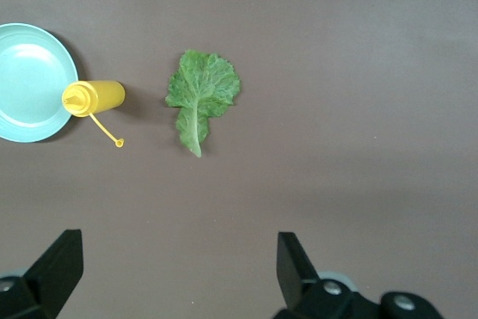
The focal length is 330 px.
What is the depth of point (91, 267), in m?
0.620
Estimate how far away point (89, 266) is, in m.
0.620
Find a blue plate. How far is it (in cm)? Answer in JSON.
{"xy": [18, 70], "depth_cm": 56.7}
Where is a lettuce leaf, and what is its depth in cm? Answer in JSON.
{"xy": [204, 87], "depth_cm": 54.9}
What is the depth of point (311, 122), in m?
0.571
